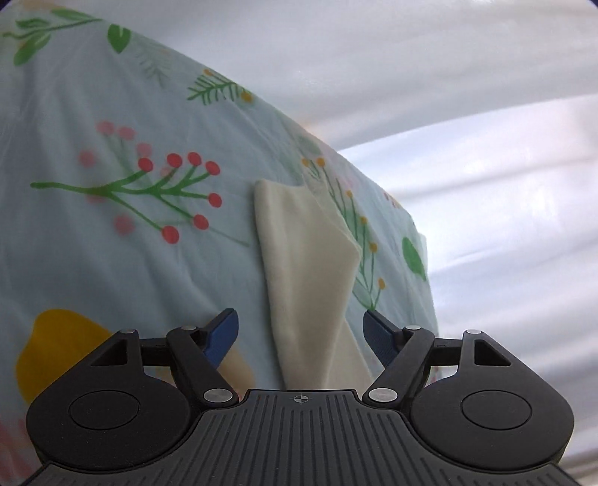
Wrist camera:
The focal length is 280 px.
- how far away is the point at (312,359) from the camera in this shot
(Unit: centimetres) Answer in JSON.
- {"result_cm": 17.6}
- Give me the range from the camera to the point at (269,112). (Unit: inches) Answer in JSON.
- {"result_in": 10.5}
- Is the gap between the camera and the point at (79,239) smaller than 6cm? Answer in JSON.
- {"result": false}
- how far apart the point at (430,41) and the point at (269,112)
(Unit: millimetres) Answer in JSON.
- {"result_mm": 193}
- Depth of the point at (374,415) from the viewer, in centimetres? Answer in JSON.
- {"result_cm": 5.3}
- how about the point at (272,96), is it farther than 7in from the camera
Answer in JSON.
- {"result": true}
